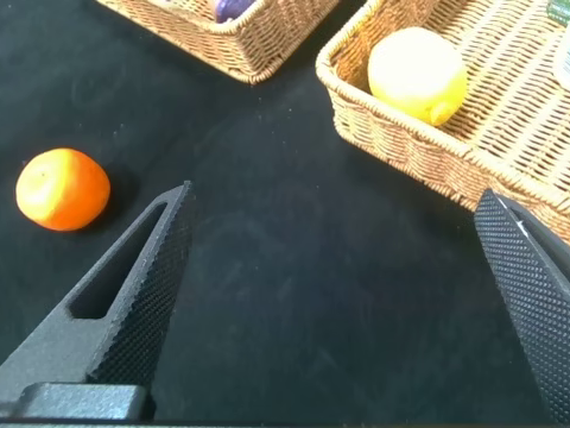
When the spot at x=286, y=287 and the spot at x=198, y=113 are compared by camera distance, the farther is the spot at x=198, y=113.
The depth of the spot at x=360, y=35 is 28.8 cm.
Between the spot at x=147, y=344 and the spot at x=553, y=85, the one lying at greater depth is the spot at x=553, y=85.
The distance separating the spot at x=553, y=85 and the spot at x=198, y=113 is roughly 31.1 cm.
Depth comparison of the spot at x=35, y=152 and the spot at x=73, y=207: the farther is the spot at x=35, y=152.
Between the spot at x=360, y=35 and the spot at x=286, y=287, the distance is 19.7 cm.
